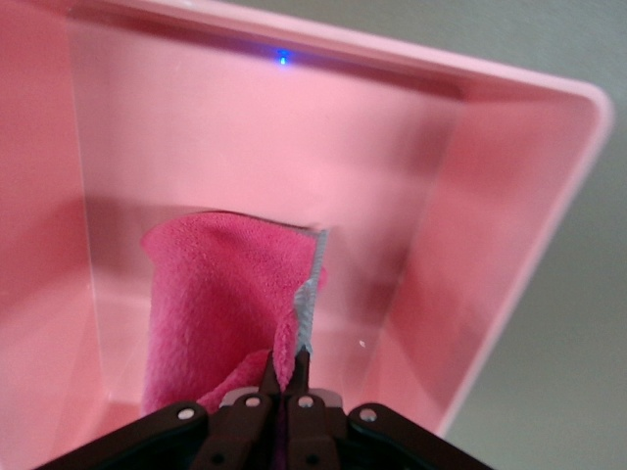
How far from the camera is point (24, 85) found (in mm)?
173

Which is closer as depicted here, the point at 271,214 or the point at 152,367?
the point at 152,367

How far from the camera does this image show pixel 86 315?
0.880 feet

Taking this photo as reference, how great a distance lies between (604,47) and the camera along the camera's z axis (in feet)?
0.699

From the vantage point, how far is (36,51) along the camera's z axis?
0.582ft

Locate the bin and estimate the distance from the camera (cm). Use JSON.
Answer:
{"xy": [509, 246], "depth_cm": 17.2}

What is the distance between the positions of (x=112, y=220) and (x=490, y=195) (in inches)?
8.97

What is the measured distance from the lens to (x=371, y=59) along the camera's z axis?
0.197m

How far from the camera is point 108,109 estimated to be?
8.39 inches

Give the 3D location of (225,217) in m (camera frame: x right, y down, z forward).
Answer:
(-0.057, -0.012, 0.239)

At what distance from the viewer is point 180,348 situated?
0.566 feet

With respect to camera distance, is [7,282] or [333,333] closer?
[7,282]

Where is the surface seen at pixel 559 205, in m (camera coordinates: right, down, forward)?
(0.097, -0.013, 0.150)

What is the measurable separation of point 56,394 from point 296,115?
239 millimetres

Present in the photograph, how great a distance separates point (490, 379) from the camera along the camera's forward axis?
0.336 metres

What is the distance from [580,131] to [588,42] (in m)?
0.110

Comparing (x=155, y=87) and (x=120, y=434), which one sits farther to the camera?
(x=155, y=87)

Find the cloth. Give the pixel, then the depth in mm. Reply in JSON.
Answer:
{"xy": [220, 305], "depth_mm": 198}

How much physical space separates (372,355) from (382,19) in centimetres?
24.2
